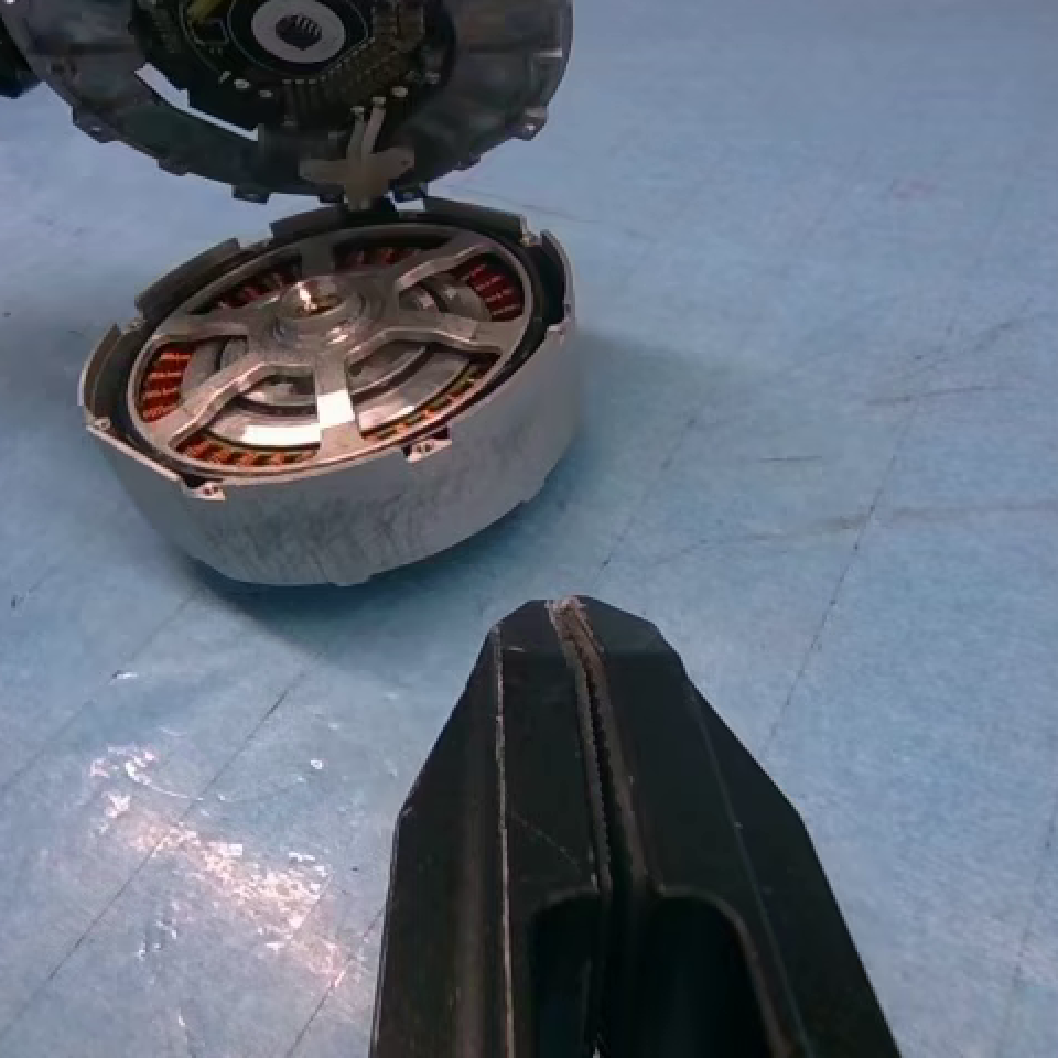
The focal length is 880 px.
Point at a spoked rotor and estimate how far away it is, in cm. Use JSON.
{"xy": [325, 331], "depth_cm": 17.6}
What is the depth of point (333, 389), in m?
0.164
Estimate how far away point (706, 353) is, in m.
0.198
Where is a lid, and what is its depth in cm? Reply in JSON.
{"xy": [294, 56], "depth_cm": 17.8}
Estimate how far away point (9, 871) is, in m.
0.140
